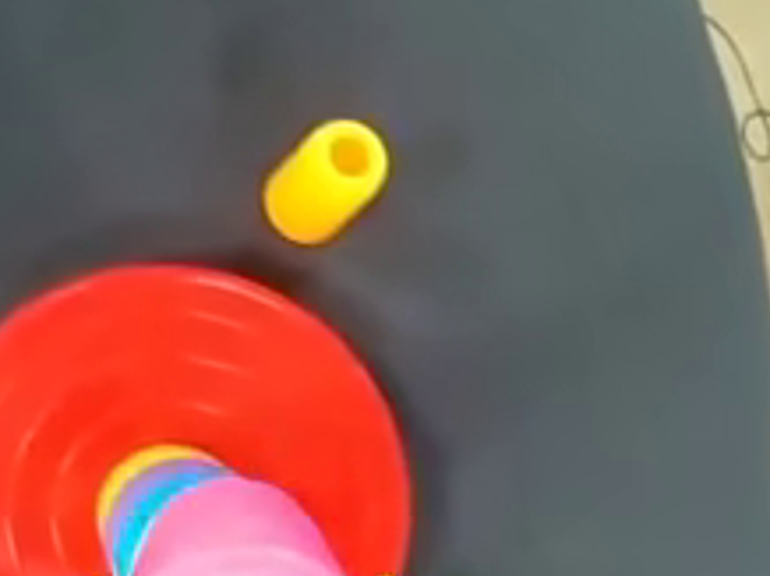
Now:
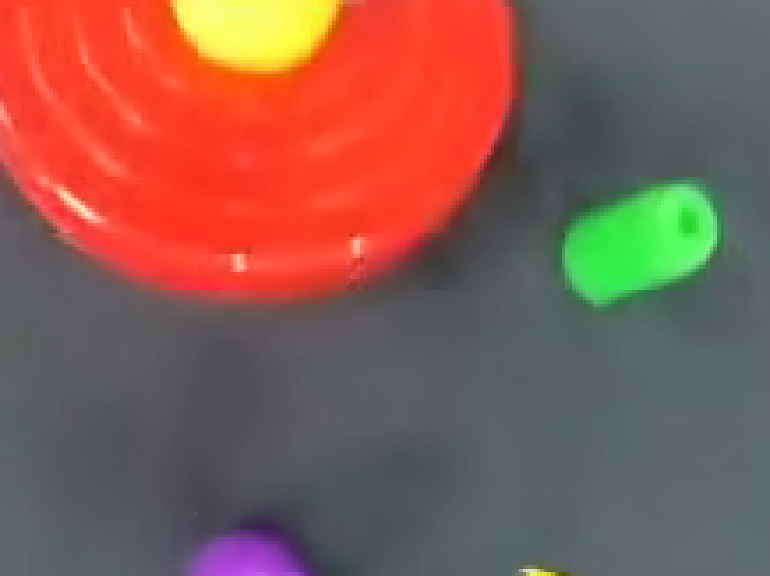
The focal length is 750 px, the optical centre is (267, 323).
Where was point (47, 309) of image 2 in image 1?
out of view
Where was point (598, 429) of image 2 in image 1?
out of view
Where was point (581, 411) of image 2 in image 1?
out of view
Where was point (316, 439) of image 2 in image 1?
out of view
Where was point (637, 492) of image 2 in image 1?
out of view
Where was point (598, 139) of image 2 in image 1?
out of view
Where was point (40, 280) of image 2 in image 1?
out of view
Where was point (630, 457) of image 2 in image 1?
out of view
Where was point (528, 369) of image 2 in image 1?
out of view
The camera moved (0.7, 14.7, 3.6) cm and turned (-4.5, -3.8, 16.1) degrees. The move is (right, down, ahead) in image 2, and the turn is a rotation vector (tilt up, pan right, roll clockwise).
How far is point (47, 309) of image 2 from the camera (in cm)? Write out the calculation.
Same point in image 1: out of view, so can't triangulate
Estimated depth ≈ 21.4 cm
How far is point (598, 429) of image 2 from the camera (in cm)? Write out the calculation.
Same point in image 1: out of view, so can't triangulate
Estimated depth ≈ 23.1 cm
